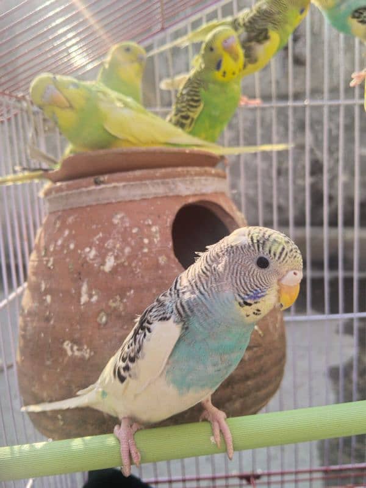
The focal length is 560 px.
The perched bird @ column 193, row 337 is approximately five centimetres in width.
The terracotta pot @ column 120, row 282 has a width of eighteen centimetres.
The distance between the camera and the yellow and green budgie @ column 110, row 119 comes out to thirty-six centimetres.
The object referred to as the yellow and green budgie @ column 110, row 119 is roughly seventeen centimetres long.
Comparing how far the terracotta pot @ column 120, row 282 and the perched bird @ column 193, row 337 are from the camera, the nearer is the perched bird.
